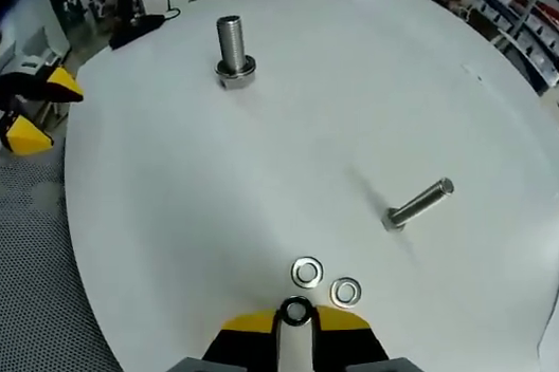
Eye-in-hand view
**Question:** Any idea how wide the small steel washer seen at x=306, y=261 is? Answer in a sentence.
**Answer:** It measures about 0.8 inches.

